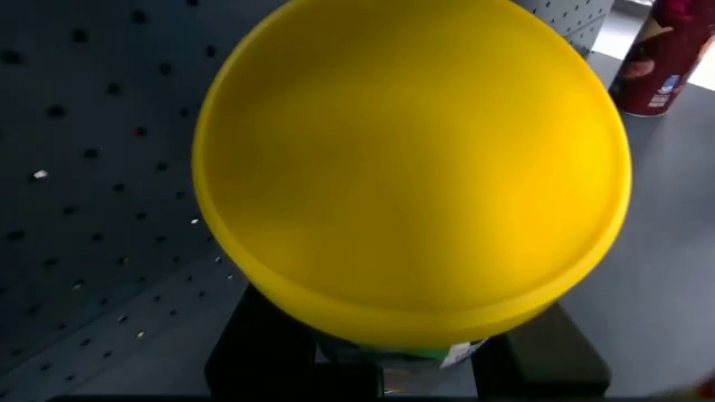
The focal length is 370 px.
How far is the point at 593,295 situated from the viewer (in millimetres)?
275

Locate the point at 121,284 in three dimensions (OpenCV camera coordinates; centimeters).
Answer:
(-16.6, 5.3, 25.2)

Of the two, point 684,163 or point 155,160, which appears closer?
point 155,160

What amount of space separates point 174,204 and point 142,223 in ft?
0.076

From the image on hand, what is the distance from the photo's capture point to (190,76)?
20.9 centimetres

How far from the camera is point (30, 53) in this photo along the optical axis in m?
0.163

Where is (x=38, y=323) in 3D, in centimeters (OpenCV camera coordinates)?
(-20.4, 7.3, 23.0)

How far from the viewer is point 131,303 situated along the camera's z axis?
0.264 m

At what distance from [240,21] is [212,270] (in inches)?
7.42

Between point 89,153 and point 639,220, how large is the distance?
41.8 cm

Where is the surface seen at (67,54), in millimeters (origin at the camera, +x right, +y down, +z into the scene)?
(-138, -73, 171)

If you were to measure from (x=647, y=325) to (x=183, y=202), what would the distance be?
336 mm

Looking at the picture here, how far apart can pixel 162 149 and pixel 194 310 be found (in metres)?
0.145

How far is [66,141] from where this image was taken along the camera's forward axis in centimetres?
18.9

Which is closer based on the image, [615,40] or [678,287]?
[678,287]

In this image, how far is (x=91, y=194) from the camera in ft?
0.691

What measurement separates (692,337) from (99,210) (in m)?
0.395

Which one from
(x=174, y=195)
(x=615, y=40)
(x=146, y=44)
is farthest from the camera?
(x=615, y=40)

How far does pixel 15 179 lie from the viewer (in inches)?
7.30

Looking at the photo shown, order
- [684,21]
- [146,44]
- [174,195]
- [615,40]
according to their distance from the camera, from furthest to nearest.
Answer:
[615,40], [684,21], [174,195], [146,44]

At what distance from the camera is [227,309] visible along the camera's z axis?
296 millimetres

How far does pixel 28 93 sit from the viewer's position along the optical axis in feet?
0.556

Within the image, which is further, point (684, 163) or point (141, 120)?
point (684, 163)
